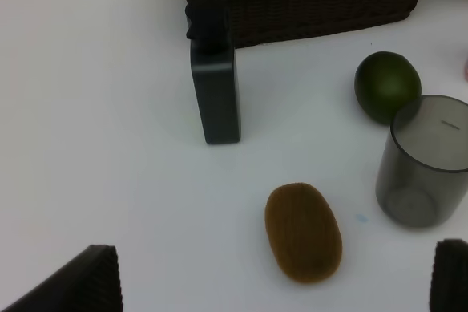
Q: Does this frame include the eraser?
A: No
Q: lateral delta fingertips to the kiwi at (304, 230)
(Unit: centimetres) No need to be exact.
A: 3 centimetres to the right
